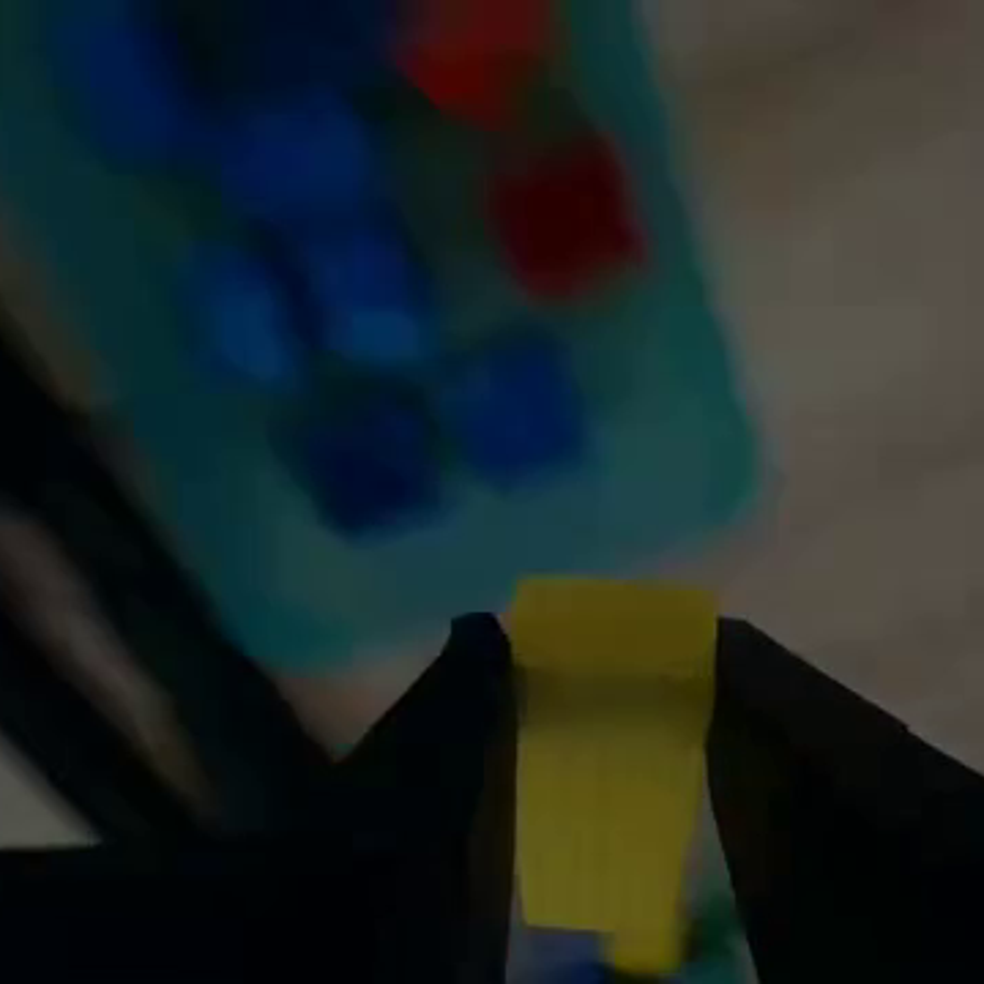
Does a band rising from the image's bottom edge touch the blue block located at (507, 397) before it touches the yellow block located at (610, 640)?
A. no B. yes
A.
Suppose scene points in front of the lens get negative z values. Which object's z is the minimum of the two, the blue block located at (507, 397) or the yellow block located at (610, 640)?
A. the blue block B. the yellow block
A.
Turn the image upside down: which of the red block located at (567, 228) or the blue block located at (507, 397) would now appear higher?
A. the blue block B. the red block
A.
